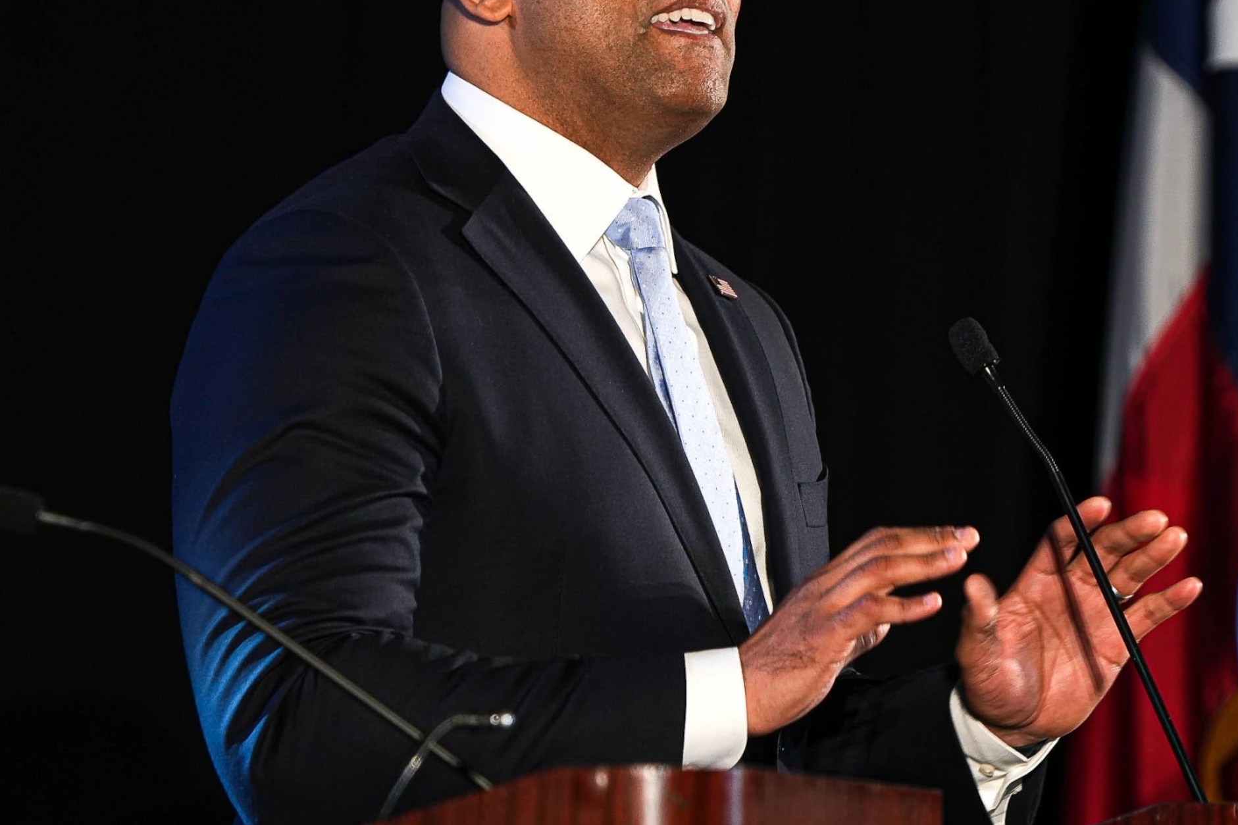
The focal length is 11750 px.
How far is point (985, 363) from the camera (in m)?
6.824
